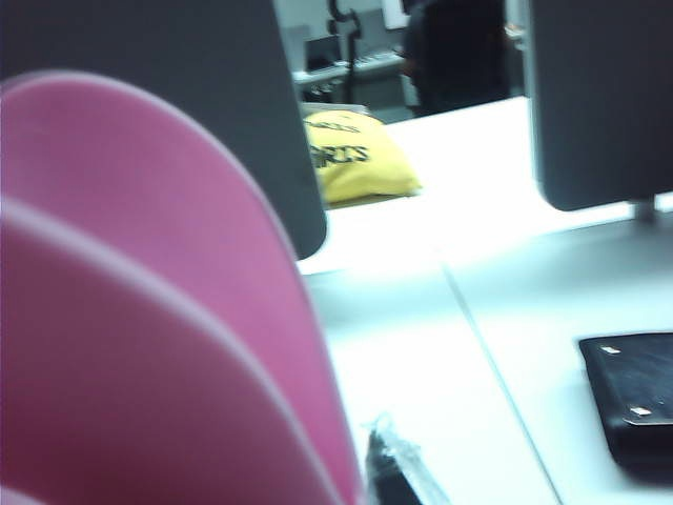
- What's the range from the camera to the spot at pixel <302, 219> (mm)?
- I'd say 446 mm.
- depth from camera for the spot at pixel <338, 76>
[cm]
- Approximately 379.4 cm.
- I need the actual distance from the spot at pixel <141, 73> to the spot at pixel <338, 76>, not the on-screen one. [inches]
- About 142.9 in.
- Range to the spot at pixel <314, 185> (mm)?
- I'd say 436 mm.
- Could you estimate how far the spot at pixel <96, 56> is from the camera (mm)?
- 379 mm, roughly.
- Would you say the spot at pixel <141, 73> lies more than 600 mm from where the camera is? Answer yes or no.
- no
